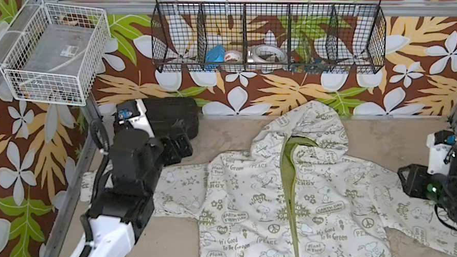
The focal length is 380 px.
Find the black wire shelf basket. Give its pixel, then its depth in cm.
(214, 29), 97.7 cm
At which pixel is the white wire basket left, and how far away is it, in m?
(56, 54), 0.873 m
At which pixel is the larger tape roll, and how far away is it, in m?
(277, 54), 0.993 m
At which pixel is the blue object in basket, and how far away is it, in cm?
(217, 54), 94.4 cm
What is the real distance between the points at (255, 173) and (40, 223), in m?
0.572
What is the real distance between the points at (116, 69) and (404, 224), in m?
0.924
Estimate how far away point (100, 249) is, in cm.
51.2
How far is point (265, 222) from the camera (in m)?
0.991
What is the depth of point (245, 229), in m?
0.960
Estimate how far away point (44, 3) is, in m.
0.913
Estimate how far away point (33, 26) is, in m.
0.875
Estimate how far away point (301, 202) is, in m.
1.026
